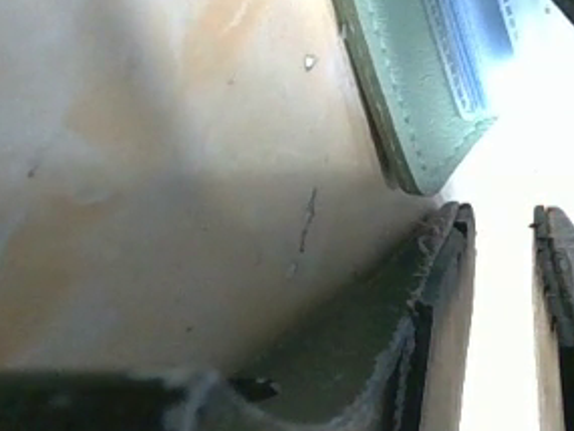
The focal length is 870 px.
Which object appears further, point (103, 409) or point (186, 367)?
point (186, 367)

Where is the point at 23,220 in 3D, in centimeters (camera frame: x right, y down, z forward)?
(-2.1, 0.0, 8.0)

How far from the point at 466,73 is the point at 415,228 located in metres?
0.025

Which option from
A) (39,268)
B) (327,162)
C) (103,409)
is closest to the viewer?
(103,409)

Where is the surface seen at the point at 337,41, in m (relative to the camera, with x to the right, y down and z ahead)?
(0.006, -0.022, 0.112)

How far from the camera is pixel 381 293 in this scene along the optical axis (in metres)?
0.103

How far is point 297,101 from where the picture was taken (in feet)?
0.353

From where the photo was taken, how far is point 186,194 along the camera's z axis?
0.095 meters

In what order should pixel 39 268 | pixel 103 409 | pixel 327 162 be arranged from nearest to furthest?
pixel 103 409
pixel 39 268
pixel 327 162

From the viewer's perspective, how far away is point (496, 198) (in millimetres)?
166

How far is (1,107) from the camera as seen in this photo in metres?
0.076

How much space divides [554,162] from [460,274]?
0.068m

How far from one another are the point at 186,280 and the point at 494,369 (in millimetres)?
102

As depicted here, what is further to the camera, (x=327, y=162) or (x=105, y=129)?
(x=327, y=162)

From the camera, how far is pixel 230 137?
0.326 ft

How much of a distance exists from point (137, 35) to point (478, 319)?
0.106 metres

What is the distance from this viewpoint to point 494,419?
0.615 feet

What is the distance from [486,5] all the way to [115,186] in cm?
6.9

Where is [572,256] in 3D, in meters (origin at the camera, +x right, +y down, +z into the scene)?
(0.037, 0.006, 0.111)

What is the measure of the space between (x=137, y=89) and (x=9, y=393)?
53 mm

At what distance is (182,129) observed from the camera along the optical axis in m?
0.093

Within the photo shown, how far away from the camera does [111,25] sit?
8.2cm
